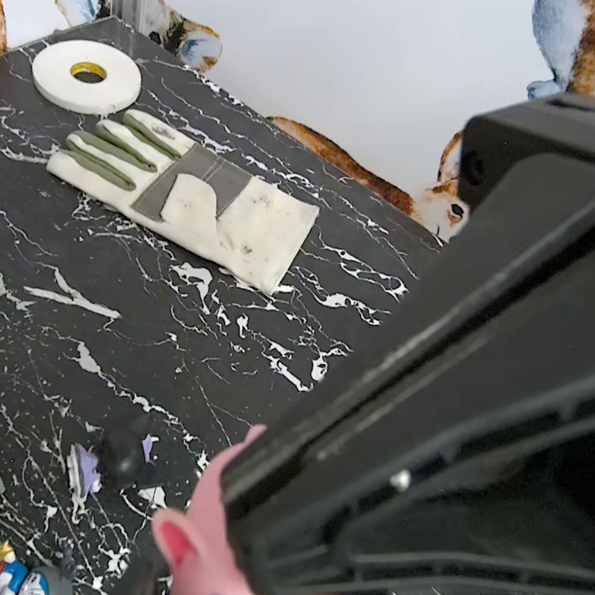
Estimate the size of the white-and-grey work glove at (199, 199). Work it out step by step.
Actual span: about 25.4 cm
Edges: (77, 132), (296, 253)
Apparent span = sqrt((296 - 77)^2 + (253 - 132)^2) = 250 px
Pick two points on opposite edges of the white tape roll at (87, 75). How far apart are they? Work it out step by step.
Actual span: about 11.8 cm
Edges: (33, 77), (140, 77)
Apparent span = 140 - 33 = 107 px
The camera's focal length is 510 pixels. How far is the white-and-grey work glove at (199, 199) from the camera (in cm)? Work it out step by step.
Distance = focal length * actual span / apparent span = 510 * 25.4 / 250 = 51.8 cm
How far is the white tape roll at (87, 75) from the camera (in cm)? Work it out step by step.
Distance = focal length * actual span / apparent span = 510 * 11.8 / 107 = 56.2 cm
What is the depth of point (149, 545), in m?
0.339
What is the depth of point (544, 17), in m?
0.479
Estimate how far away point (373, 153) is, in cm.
65.2
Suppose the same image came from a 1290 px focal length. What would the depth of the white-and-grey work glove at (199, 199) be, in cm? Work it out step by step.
Distance = focal length * actual span / apparent span = 1290 * 25.4 / 250 = 131.1 cm
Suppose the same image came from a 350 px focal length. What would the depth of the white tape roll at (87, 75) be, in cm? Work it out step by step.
Distance = focal length * actual span / apparent span = 350 * 11.8 / 107 = 38.6 cm
